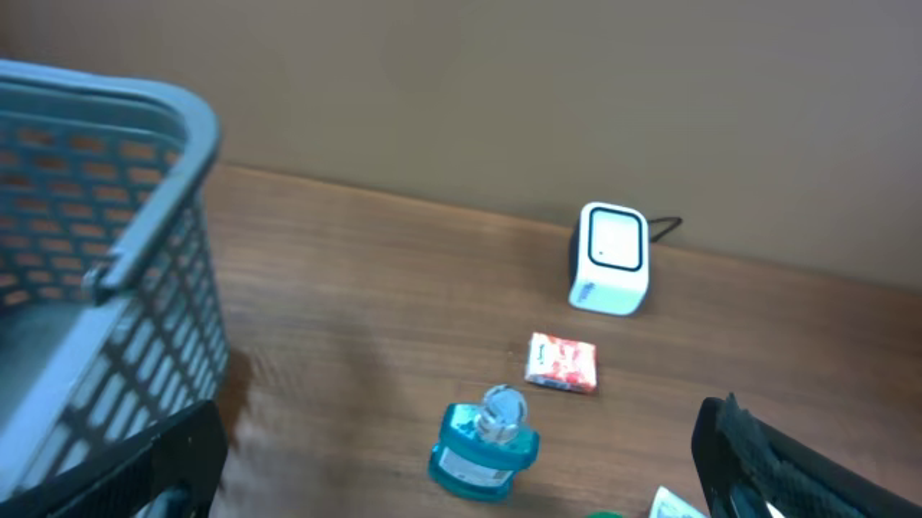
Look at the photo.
Q1. In a horizontally flipped print of this photo, which half, left or right, should you tell a friend to check for the part of the basket seen at (130, 194)? Return JSON.
A1. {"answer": "right"}

Q2. Which direction, right or left, do you sweep the small red packet seen at (562, 359) to get it farther from the gripper, as the camera sees it? Return JSON.
A2. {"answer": "right"}

